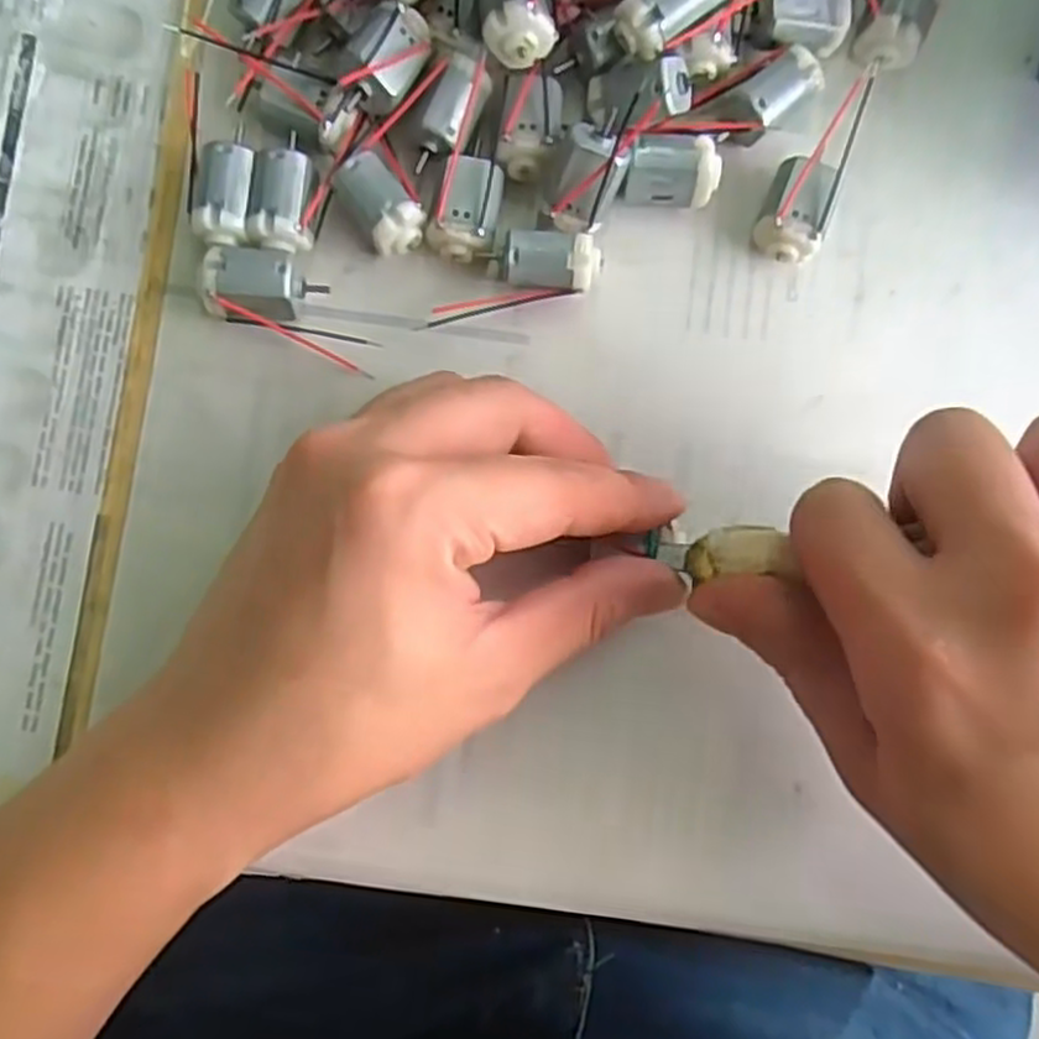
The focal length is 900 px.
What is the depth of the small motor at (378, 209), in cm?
25.7
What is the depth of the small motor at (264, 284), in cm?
25.4
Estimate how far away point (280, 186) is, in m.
0.247
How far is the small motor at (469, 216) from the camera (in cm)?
25.9
